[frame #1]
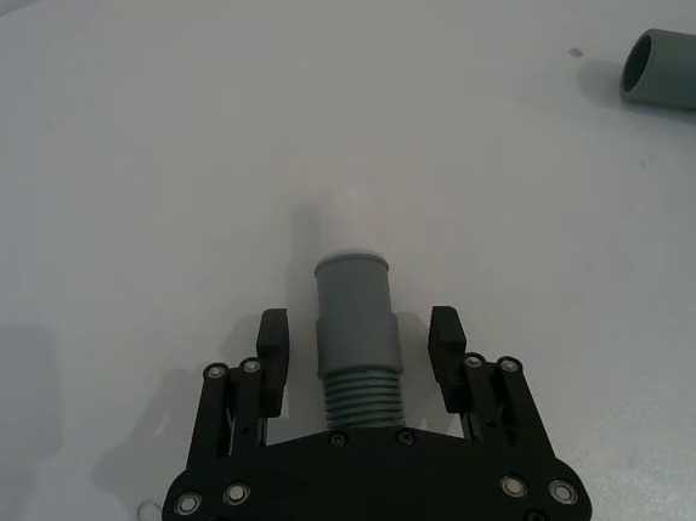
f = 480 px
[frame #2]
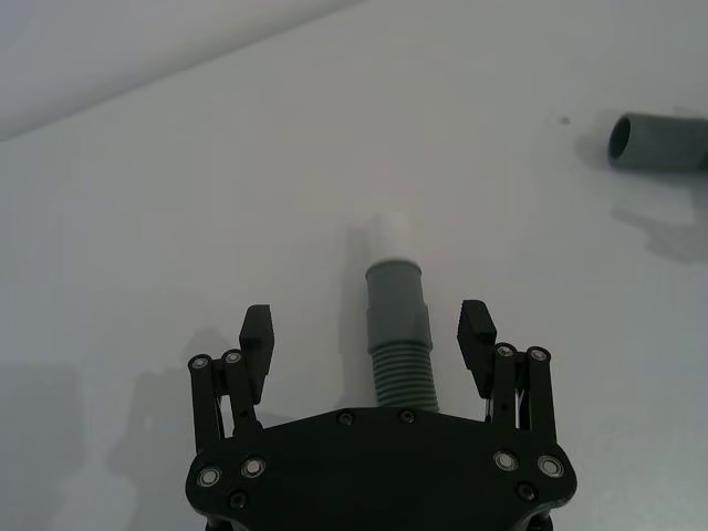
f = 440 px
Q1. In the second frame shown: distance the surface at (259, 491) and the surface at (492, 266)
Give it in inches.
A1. roughly 7 inches

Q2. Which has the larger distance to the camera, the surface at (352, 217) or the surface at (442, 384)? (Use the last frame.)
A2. That would be the surface at (352, 217).

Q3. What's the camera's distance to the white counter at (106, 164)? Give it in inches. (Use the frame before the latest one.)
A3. It's about 8 inches away.

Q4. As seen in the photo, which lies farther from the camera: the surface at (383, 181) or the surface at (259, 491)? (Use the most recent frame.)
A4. The surface at (383, 181), it's more distant.

